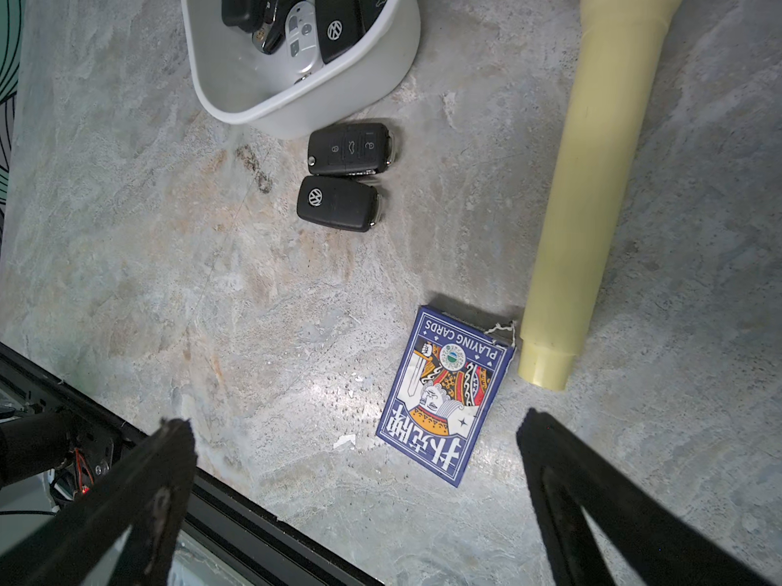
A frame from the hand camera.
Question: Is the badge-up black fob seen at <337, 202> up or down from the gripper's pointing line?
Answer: up

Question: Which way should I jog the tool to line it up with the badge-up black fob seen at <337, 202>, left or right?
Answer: left

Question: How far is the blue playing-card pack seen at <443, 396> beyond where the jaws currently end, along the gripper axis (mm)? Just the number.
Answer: 94

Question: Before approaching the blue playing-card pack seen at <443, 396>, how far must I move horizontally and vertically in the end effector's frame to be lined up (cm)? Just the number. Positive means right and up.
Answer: (5.3, -5.8)

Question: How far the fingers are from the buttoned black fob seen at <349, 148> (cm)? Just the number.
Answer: 21.1

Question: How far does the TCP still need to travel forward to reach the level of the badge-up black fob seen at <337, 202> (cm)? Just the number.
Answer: 18.7

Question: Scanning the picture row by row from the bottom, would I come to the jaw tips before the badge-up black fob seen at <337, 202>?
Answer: yes

